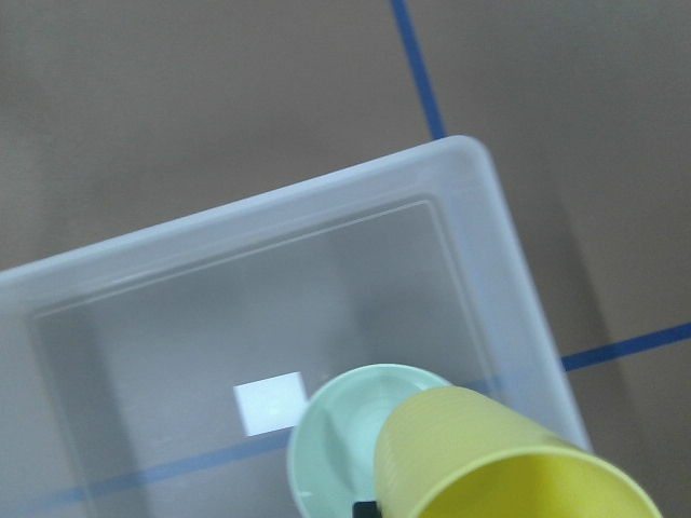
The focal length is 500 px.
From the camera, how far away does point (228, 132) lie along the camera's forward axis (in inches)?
13.49

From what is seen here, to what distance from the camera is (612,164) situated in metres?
0.337

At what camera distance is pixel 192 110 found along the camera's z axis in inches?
13.51

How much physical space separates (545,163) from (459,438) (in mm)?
235

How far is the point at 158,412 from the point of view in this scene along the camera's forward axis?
0.340 metres

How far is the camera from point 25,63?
0.347 metres

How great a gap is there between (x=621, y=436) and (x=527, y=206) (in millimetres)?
166

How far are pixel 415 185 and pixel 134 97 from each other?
20.1 cm

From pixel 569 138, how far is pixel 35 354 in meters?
0.391

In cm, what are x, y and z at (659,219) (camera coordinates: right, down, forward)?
(21.0, -2.8, 33.6)

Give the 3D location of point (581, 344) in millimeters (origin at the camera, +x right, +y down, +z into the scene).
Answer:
(157, 55, 335)

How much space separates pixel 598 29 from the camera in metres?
0.340

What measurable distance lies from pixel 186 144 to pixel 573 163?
0.862 ft

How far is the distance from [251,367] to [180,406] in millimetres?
54

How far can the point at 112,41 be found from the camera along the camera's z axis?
346 millimetres

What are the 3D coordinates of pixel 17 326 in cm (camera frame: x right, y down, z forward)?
(-22.4, 4.4, 34.2)

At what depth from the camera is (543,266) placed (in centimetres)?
33.7

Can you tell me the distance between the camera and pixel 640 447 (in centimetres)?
33.3
